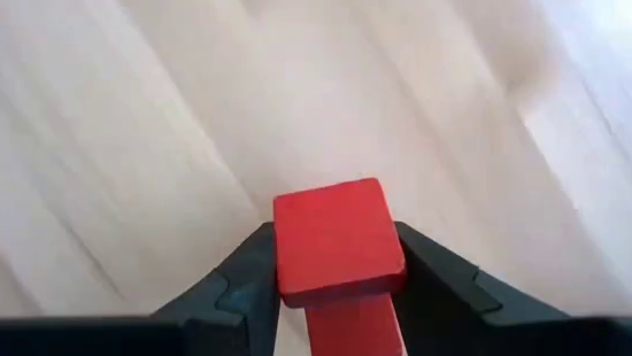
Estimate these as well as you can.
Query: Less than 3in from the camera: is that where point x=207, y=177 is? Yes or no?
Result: No
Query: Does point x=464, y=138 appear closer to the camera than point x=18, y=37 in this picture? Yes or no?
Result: No
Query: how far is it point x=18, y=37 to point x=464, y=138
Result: 8.0in
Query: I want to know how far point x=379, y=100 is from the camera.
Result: 7.1in
